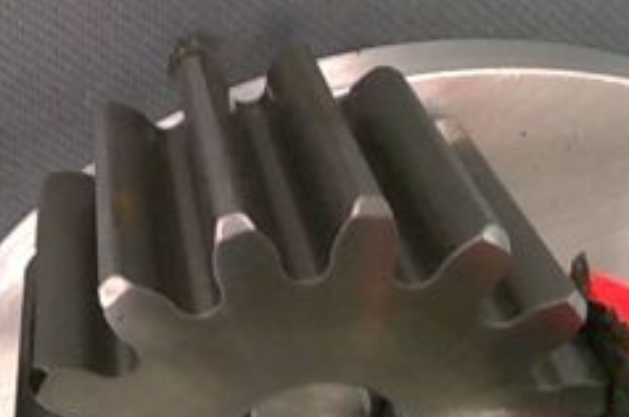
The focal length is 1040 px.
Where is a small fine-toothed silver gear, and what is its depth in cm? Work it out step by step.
Position in the image: (299, 354)
Edge pixels: (22, 338), (592, 367)
Size in the image = sqrt((592 - 22)**2 + (367 - 338)**2) = 571 px
Actual size ~ 4.5 cm
Distance from the camera = focal length * actual size / size in the image = 1040 * 4.5 / 571 = 8.2 cm
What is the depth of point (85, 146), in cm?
11.7
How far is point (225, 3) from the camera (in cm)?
11.1
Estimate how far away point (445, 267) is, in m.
0.075
